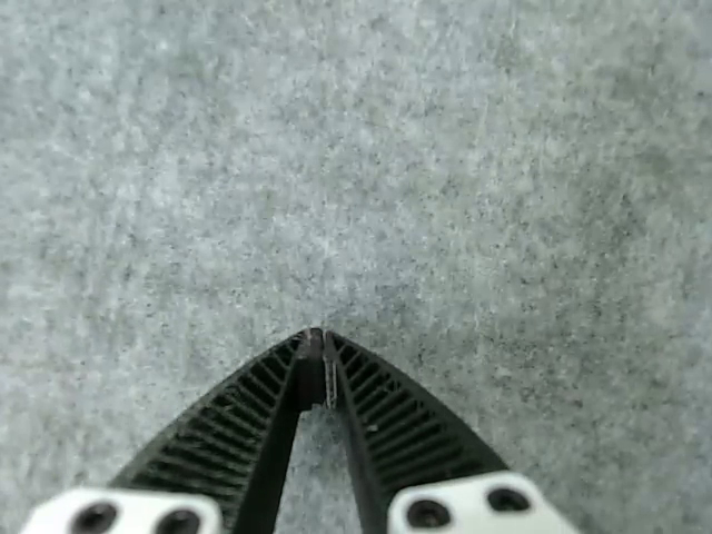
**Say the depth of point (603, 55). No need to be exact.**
13 cm

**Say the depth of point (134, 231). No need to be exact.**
14 cm

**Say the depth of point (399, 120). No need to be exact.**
14 cm

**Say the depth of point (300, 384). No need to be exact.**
11 cm

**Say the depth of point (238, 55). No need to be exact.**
14 cm

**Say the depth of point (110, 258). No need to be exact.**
14 cm

